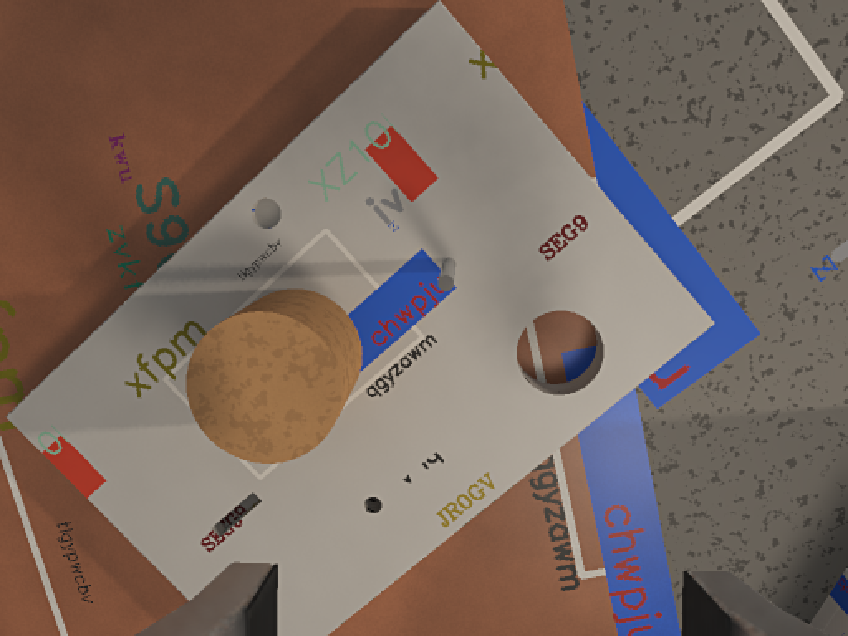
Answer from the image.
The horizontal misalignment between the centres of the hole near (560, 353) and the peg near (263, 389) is 8.7cm.
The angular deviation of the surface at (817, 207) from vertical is 90°.
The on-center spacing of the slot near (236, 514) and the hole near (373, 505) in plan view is 4.9cm.
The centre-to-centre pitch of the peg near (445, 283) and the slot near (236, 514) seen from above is 11.6cm.
